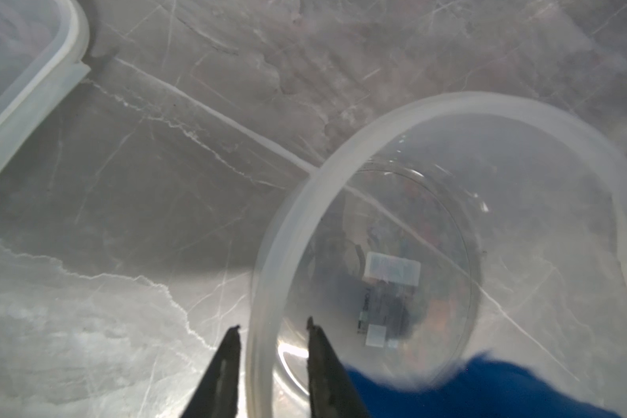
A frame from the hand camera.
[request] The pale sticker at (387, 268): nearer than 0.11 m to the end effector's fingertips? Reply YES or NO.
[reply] YES
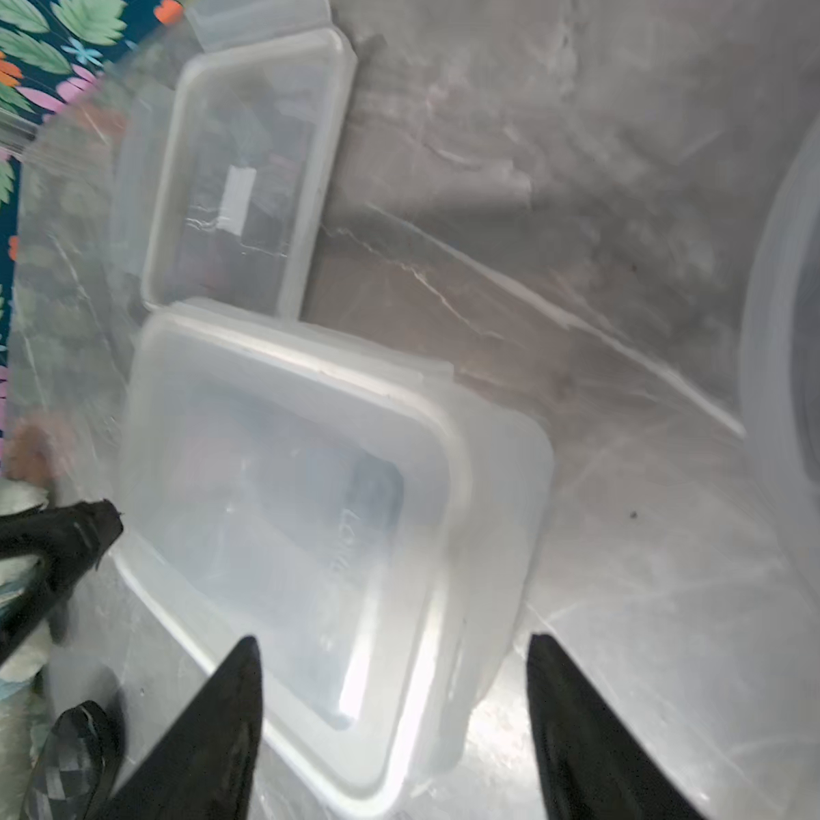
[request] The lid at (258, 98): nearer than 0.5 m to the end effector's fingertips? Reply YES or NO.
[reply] YES
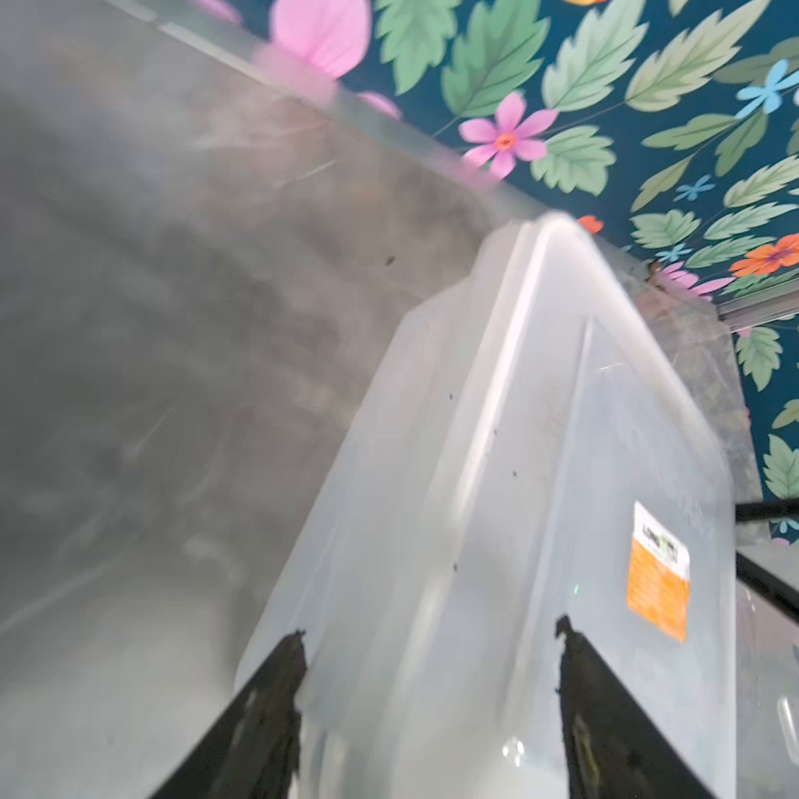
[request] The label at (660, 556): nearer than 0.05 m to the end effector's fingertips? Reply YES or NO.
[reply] NO
